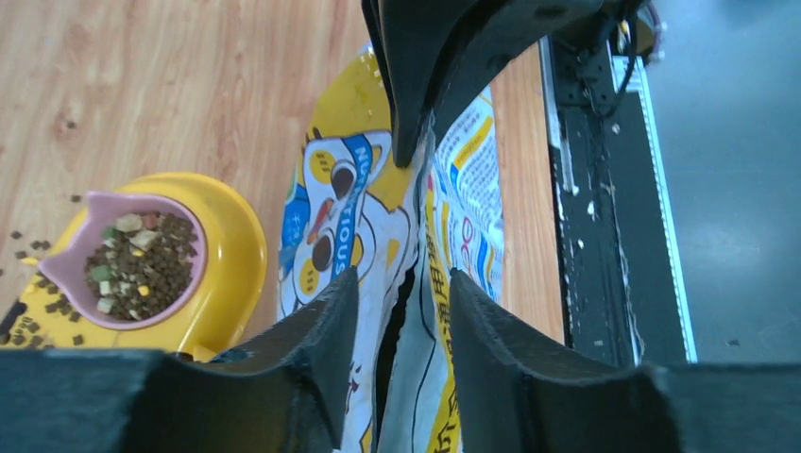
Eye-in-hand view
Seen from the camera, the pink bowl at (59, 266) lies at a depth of 36.1 centimetres.
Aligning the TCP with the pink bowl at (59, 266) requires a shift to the left.
